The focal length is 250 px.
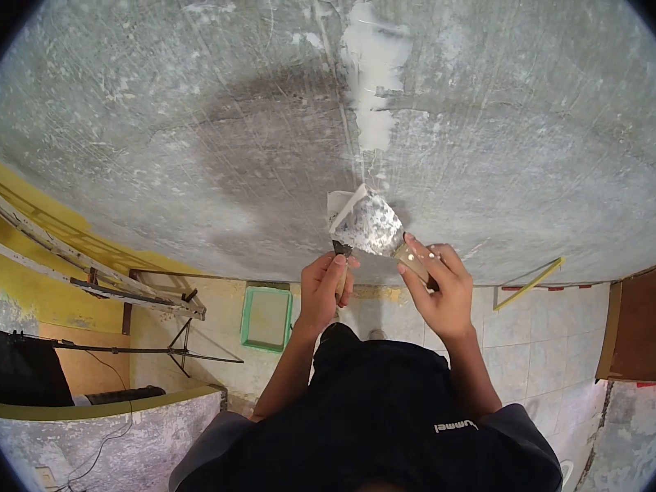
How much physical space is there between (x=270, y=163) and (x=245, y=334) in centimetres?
134.6

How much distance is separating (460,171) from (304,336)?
36.7 cm

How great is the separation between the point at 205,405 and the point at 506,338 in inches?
75.34

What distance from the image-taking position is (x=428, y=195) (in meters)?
0.446

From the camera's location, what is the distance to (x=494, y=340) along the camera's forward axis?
4.104 feet

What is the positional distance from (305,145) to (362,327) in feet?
4.239

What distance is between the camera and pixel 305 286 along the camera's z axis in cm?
37.8

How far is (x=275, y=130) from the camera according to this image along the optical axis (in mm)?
318

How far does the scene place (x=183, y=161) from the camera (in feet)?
1.258

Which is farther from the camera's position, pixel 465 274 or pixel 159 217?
pixel 159 217

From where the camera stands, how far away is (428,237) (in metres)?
0.627

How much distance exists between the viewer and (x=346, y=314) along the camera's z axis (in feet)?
4.788

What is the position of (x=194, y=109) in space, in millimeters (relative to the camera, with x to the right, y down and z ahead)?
(-179, -184, 268)

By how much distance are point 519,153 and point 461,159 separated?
100 millimetres

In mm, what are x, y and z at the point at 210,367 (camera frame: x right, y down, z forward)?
(-851, 860, 1514)

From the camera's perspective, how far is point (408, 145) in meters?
0.327

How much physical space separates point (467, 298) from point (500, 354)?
142.6cm

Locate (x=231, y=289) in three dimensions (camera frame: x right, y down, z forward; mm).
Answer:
(-663, 290, 1624)

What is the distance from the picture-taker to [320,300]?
36.0cm
